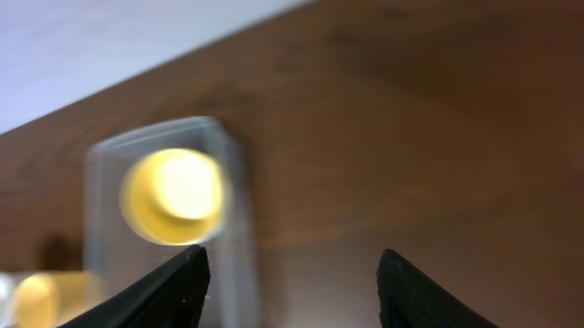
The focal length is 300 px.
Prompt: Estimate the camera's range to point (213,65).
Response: 0.47 metres

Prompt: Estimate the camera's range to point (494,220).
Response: 0.33 metres

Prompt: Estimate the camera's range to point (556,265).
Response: 0.31 metres

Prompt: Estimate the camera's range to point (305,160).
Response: 0.40 metres

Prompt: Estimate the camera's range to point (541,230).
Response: 0.31 metres

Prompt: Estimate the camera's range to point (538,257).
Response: 0.31 metres

